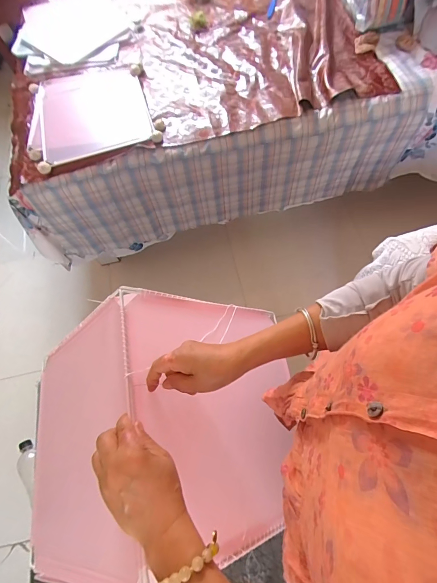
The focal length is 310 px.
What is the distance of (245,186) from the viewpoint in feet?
3.69

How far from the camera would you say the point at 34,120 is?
110.4cm

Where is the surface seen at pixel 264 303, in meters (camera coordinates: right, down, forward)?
(0.308, 0.080, 2.118)

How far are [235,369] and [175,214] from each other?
89.5cm

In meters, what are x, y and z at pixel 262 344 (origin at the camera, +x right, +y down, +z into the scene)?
(0.054, 0.064, 0.380)

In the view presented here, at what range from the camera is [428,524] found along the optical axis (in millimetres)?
147

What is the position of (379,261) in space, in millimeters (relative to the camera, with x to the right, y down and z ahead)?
(472, -87, 924)

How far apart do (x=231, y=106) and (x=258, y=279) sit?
1.16 meters

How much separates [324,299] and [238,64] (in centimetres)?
114.4

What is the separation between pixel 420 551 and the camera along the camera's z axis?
14.4 cm

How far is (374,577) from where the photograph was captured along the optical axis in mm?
152

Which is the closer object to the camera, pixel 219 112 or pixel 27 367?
pixel 219 112

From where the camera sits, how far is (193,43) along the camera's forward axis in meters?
1.24

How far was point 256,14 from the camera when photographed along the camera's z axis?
1.29m

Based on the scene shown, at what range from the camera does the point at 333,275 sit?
2.00m

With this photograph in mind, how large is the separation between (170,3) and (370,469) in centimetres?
186.5

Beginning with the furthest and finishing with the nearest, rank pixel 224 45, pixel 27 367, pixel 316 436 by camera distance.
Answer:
pixel 27 367 > pixel 224 45 > pixel 316 436

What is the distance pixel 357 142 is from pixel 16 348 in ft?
5.49

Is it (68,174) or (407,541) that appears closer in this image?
(407,541)

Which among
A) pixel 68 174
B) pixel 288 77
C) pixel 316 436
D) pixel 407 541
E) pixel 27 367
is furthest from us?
pixel 27 367

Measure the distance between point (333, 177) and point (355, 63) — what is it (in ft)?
1.24

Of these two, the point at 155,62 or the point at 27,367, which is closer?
the point at 155,62

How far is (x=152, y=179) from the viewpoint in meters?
1.02
